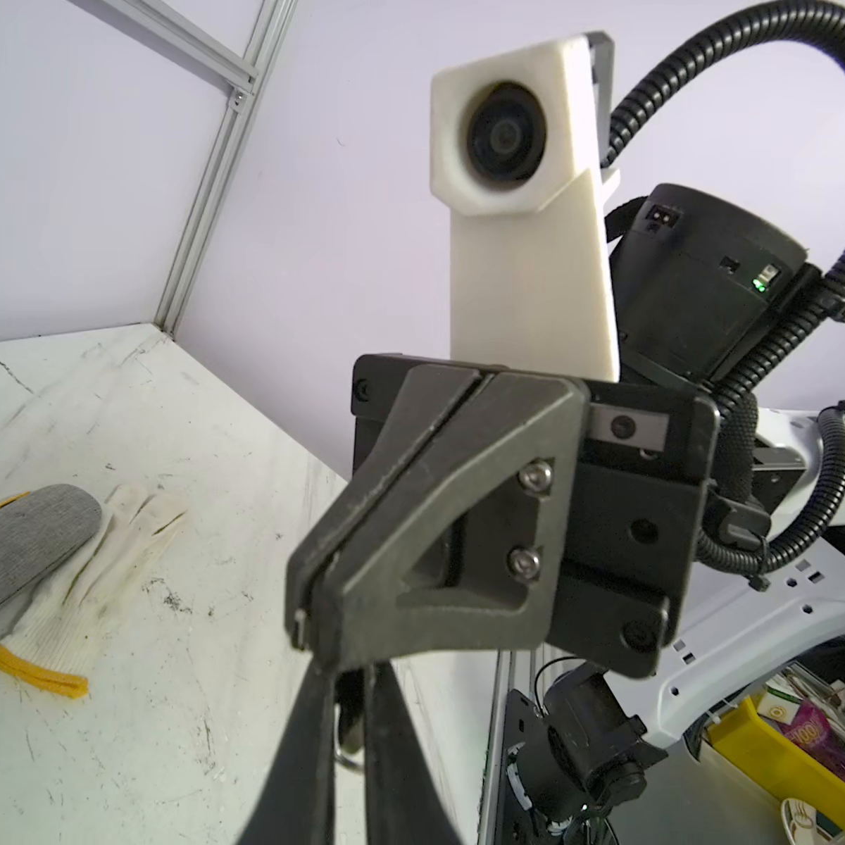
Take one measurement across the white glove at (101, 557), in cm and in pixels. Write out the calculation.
True size ≈ 19.9 cm
Endpoints: (31, 684), (140, 488)
Size in the image = sqrt((140 - 31)^2 + (684 - 488)^2) = 224 px
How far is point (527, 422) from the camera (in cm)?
10.6
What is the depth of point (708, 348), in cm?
16.9
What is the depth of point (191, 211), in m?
0.767
